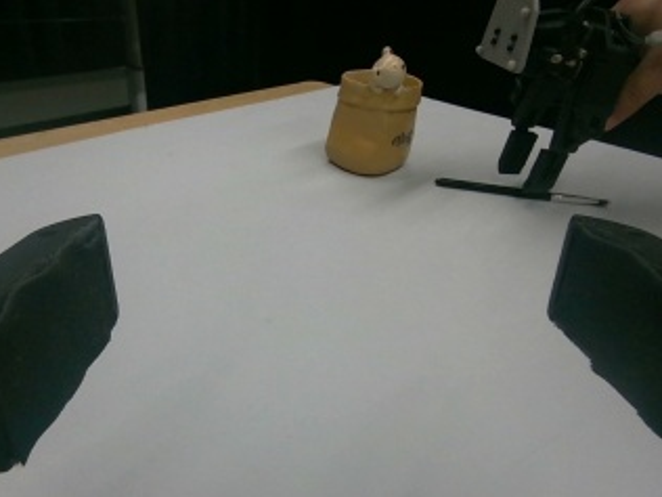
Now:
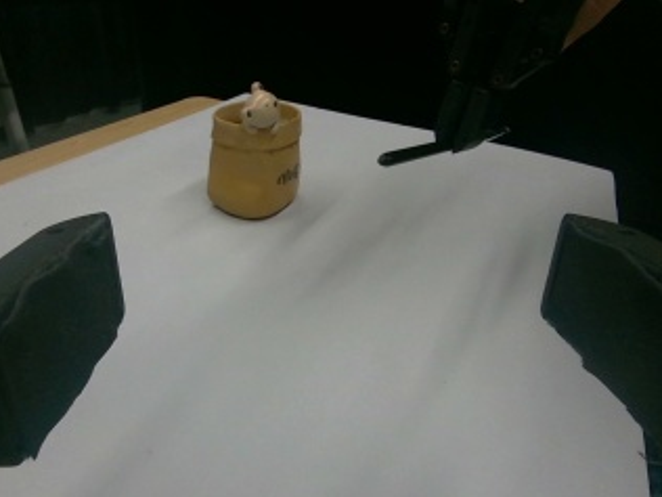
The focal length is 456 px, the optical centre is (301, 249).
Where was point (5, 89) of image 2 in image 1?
[138, 72]
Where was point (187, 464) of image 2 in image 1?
[300, 334]
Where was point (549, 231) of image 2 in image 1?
out of view
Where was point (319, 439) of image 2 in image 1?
[415, 338]
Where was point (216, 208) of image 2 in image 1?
[331, 163]
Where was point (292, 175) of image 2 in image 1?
[405, 139]
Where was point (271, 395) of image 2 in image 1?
[374, 301]
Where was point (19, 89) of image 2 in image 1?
[147, 74]
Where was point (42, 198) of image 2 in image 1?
[184, 138]
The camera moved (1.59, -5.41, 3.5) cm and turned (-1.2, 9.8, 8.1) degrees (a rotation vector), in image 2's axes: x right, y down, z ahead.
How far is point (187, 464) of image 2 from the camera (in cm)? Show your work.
Match in image 1: (300, 334)
Lens distortion: small
Without the rotation = (300, 334) rotated by (1.2, -9.8, -8.1) degrees = (233, 330)
Disparity in y = 330 - 464 = -134 px
Pixels from centre = 330 - 249 = 81 px
Depth = (focal length * move down - pixels from centre * move ahead) / disparity = (456 * (-5.41) - 81 * 3.5) / (-134) = (-2466.96 - 283.5) / (-134) = -2750.46 / (-134) = 20.5 cm
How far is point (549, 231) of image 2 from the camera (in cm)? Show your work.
Match in image 1: out of view, so can't triangulate
Estimated depth ≈ 39.7 cm
